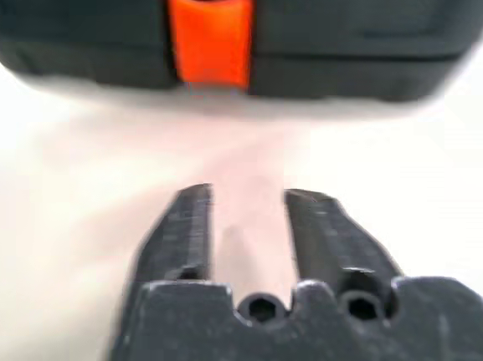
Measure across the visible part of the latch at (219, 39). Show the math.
Real span ≈ 3.1 cm
Edge pixels: (172, 39), (250, 39)
Span in the image = 250 - 172 = 78 px
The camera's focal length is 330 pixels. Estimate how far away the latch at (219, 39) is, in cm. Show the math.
Depth = focal length · real span / span in the image = 330 · 3.1 / 78 = 13.1 cm
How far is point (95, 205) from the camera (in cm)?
13.2
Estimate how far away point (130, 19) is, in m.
0.128
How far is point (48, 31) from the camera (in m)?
0.137
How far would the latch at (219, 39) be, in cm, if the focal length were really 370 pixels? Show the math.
Depth = focal length · real span / span in the image = 370 · 3.1 / 78 = 14.7 cm
